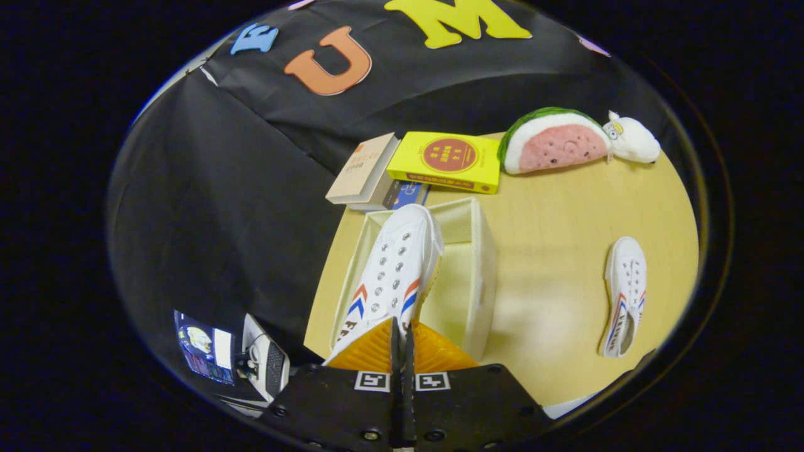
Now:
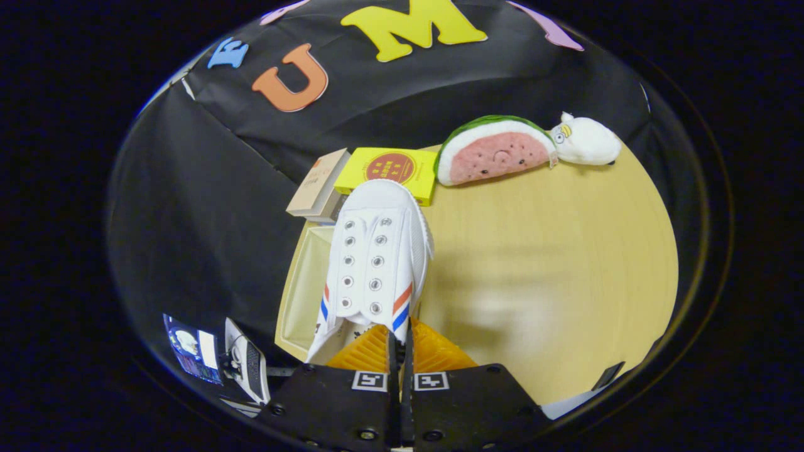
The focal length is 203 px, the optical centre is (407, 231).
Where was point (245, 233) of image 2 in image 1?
[274, 223]
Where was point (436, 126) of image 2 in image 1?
[487, 115]
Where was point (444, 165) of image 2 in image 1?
[514, 151]
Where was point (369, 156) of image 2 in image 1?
[423, 140]
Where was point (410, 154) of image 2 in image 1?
[469, 140]
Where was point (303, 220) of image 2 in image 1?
[343, 208]
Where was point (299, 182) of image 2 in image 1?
[337, 168]
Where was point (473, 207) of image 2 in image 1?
[543, 197]
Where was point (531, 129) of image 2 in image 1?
[591, 124]
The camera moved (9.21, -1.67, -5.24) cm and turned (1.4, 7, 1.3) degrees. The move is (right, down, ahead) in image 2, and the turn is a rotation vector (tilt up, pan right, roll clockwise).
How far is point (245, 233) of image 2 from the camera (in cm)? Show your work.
In image 1: (274, 223)
Lens distortion: too large to triangulate
Depth by eye ≈ 73.4 cm
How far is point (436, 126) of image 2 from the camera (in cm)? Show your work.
In image 1: (487, 115)
Lens distortion: too large to triangulate
Depth by eye ≈ 61.2 cm
